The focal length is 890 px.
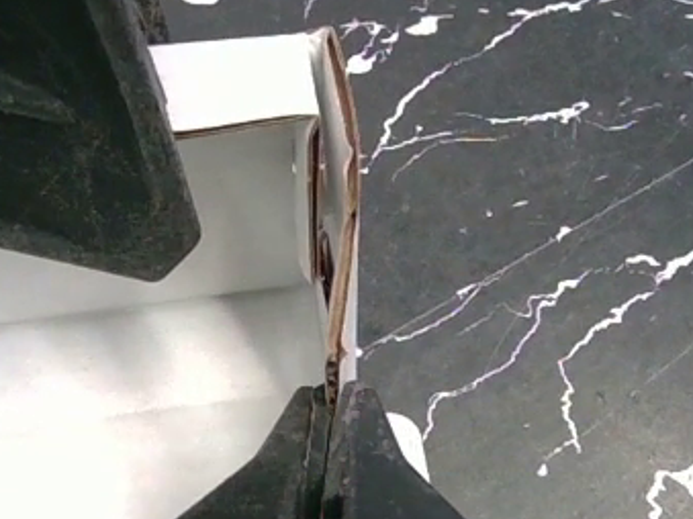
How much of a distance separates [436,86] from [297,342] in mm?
82

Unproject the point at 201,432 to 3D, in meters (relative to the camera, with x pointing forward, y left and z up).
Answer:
(0.186, 0.030, -0.036)

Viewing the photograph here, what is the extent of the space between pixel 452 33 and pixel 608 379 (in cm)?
10.2

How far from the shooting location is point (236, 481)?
9.6 centimetres

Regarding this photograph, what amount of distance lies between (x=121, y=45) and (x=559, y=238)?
0.14 meters

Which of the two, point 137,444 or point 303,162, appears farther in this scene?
point 137,444

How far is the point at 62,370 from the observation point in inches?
7.40

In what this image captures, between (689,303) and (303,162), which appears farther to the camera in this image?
(689,303)

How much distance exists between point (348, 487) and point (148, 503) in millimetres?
96

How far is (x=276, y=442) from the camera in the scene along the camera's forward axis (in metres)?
0.12

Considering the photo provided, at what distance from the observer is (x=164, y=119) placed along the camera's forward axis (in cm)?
11.6

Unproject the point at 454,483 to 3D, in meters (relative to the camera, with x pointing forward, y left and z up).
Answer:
(0.185, -0.023, -0.048)

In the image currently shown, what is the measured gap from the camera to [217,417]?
18.7cm

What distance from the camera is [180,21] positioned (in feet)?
0.78

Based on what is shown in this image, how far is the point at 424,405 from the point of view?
19.3 centimetres

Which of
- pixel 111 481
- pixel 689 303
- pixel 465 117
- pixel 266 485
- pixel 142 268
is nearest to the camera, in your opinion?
pixel 266 485

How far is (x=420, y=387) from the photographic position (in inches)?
7.66

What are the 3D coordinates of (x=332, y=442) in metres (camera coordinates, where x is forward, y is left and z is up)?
(0.115, 0.002, -0.024)

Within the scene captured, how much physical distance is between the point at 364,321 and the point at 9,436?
0.08 meters

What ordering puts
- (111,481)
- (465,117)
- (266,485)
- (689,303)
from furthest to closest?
(465,117)
(689,303)
(111,481)
(266,485)

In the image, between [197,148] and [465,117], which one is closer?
[197,148]

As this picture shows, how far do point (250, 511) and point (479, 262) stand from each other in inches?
5.10

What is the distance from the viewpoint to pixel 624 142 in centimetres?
22.6
